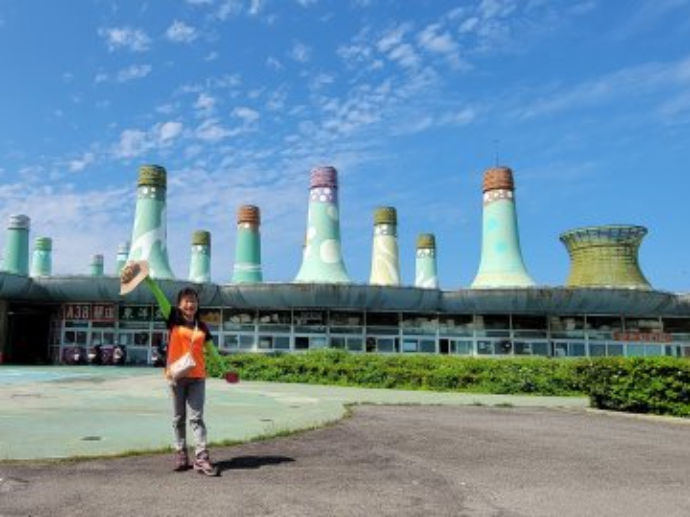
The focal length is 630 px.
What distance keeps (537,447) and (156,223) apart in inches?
1136

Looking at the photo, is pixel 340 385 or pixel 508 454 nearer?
pixel 508 454

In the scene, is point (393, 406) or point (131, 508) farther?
point (393, 406)

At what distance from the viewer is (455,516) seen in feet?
15.0

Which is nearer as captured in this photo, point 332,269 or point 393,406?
point 393,406

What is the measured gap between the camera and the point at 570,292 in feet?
99.2

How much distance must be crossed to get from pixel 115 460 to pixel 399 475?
2.70 meters

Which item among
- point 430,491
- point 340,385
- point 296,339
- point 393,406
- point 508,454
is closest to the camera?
point 430,491

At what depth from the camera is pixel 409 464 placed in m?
6.47

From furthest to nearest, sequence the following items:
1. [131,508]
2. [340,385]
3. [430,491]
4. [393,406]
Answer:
[340,385] → [393,406] → [430,491] → [131,508]

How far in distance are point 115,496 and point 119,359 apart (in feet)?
91.8

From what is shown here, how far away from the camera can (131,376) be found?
71.0 feet

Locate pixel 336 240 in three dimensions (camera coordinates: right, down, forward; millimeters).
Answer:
(-526, -974, 34296)

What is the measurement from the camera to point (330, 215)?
34.8 metres

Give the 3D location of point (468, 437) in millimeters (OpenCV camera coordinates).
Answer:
(1596, 2357, 8610)

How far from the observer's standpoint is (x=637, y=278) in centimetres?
3425

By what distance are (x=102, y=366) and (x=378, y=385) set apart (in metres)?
16.1

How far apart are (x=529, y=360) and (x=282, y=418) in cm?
1003

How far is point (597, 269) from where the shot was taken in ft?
115

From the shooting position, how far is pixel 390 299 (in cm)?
3075

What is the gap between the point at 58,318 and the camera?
31927mm

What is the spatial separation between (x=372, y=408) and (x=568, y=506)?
709 cm

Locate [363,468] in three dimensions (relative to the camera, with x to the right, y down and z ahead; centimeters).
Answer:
(16, 203, 620)
